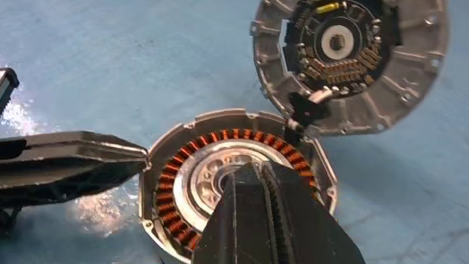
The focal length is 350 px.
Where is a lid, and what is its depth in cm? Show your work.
Position in the image: (352, 19)
Opposite edges: (253, 36), (447, 28)
Span in pixels = √((447 − 253)² + (36 − 28)²) = 194 px
Physical span ≈ 9.2 cm
Depth = focal length × physical span / span in pixels = 350 × 9.2 / 194 = 16.6 cm
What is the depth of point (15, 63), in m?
0.31
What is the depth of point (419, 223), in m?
0.18
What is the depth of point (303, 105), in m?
0.19
